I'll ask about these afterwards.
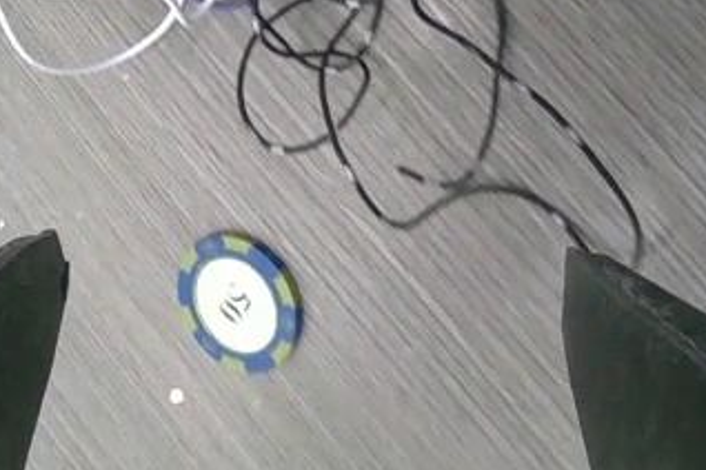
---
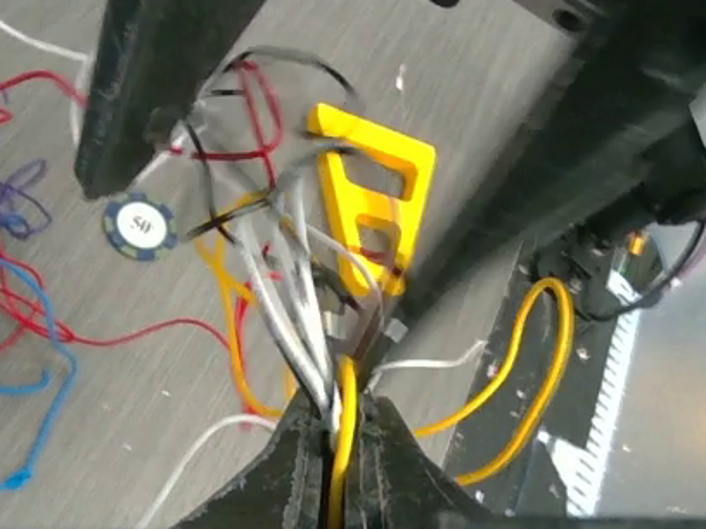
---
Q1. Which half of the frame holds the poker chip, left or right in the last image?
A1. Left.

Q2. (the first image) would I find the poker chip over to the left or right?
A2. Left.

